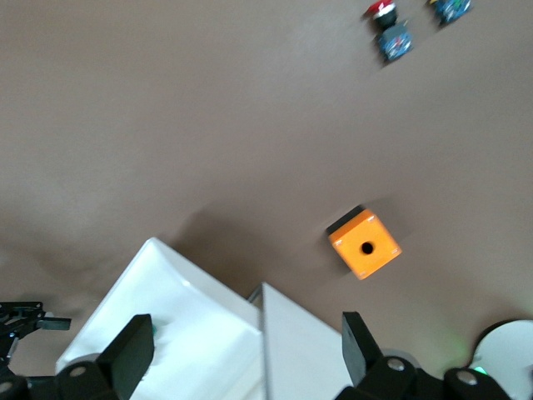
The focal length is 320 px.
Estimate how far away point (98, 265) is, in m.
0.54
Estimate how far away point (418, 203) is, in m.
0.53
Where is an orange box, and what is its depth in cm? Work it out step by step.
Pixel: (360, 237)
Edge pixels: (343, 215), (381, 267)
Span in pixels = √((381 - 343)² + (267 - 215)²) = 64 px
Physical span ≈ 10.0 cm
Distance = focal length · physical span / span in pixels = 320 · 10.0 / 64 = 50.0 cm
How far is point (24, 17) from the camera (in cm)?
44.7
